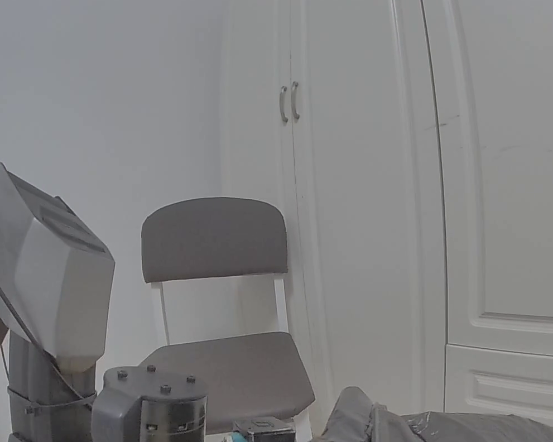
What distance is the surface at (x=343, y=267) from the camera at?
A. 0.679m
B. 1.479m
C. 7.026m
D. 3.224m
A

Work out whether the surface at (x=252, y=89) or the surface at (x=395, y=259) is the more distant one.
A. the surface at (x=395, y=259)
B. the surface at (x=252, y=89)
B

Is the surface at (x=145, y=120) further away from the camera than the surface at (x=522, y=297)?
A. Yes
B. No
A

